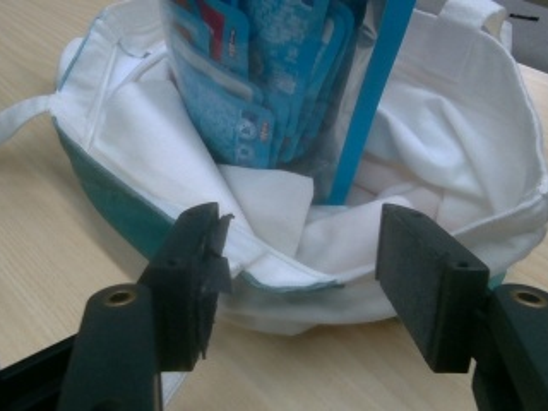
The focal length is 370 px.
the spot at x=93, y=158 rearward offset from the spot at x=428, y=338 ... 12.1 centimetres
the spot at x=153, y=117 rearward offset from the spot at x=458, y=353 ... 13.2 centimetres
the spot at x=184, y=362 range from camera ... 7.3 centimetres
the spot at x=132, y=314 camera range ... 6.2 centimetres
